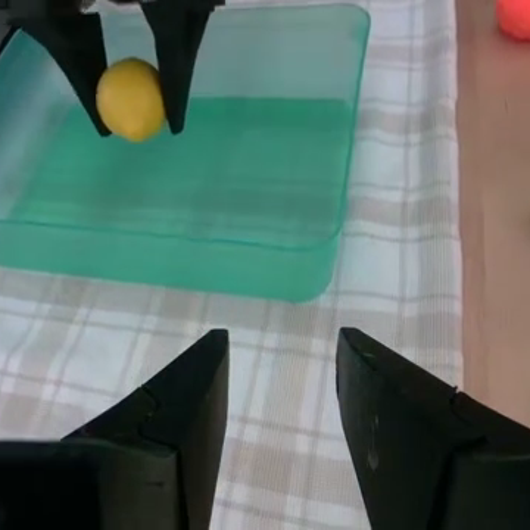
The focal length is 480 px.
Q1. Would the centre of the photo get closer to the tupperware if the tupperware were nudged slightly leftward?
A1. no

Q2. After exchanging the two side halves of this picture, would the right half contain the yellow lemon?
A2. yes

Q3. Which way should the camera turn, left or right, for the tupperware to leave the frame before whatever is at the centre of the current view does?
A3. right

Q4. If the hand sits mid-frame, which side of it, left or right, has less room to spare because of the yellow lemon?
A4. left

